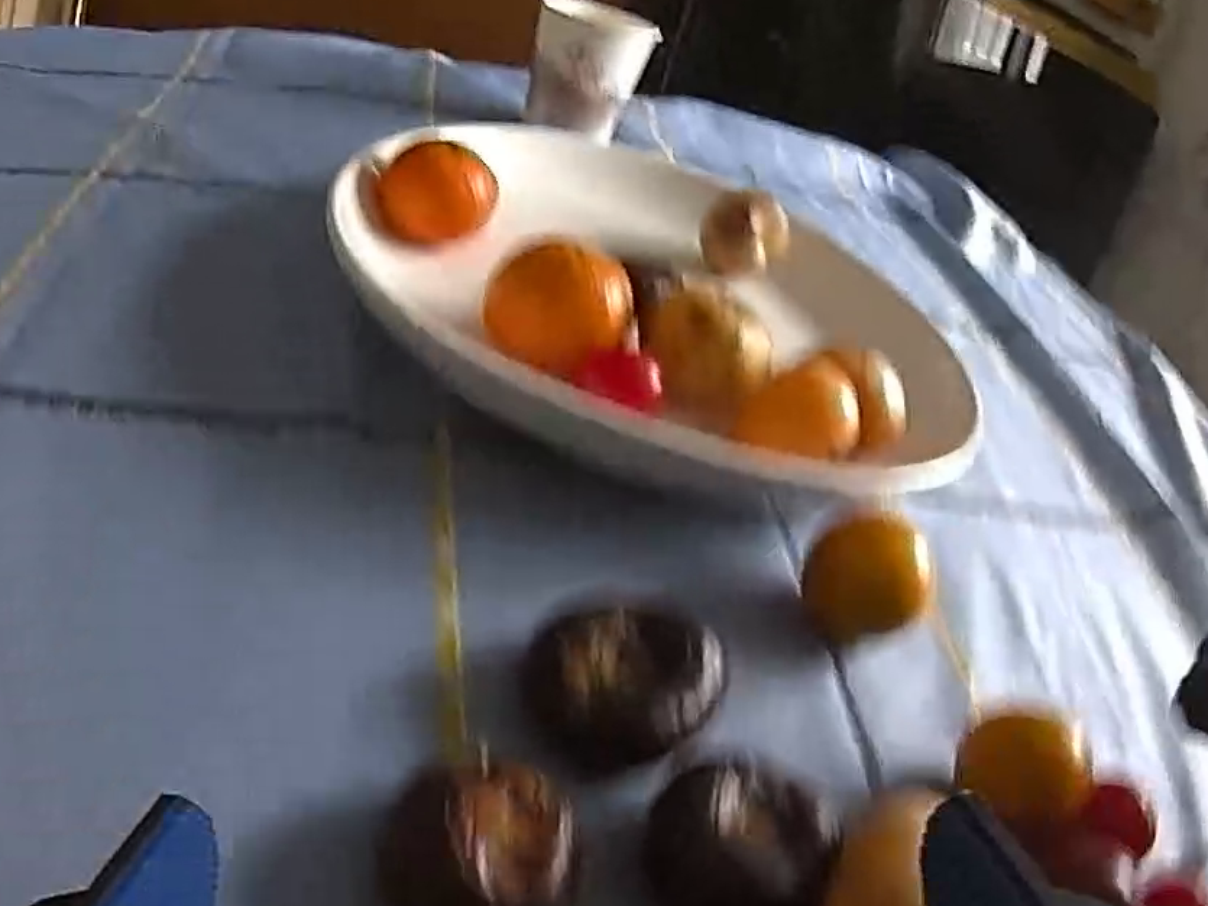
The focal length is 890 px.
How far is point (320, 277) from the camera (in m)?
0.31
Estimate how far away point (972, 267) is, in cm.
53.0
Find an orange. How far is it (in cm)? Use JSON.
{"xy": [560, 303], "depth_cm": 26.1}
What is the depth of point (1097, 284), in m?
1.54
